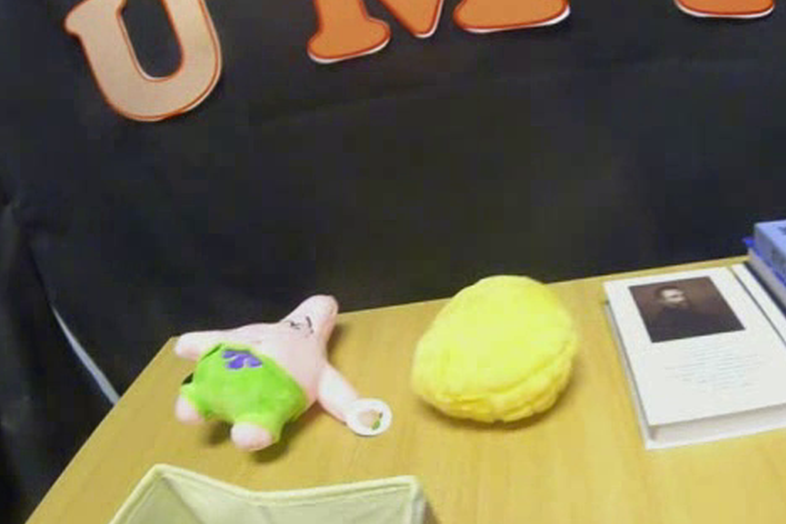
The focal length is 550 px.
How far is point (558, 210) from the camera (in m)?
0.764
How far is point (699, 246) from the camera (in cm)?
75.7
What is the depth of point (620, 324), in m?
0.556
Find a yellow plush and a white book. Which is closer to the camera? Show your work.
Yellow plush: at (497, 345), depth ≈ 47.0 cm
White book: at (721, 387), depth ≈ 42.6 cm
Depths: 42.6 < 47.0
Closer: white book
